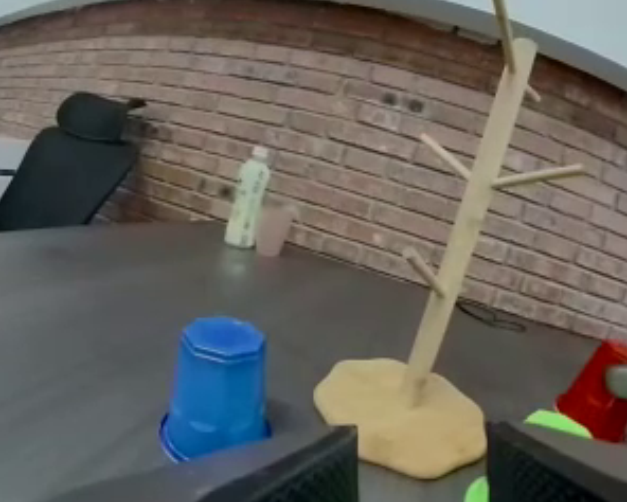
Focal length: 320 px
| pixel [291, 145] distance from lens | 0.886 meters |
| farthest of pixel [234, 416] and pixel [333, 282] | pixel [333, 282] |
| pixel [227, 147] depth estimate | 0.962 meters |
| depth at pixel [198, 403] | 0.179 meters |
| camera depth of pixel [411, 464] | 0.192 meters |
| pixel [460, 117] depth | 0.714 meters |
| distance pixel [291, 145] to pixel [411, 464] | 0.833 meters |
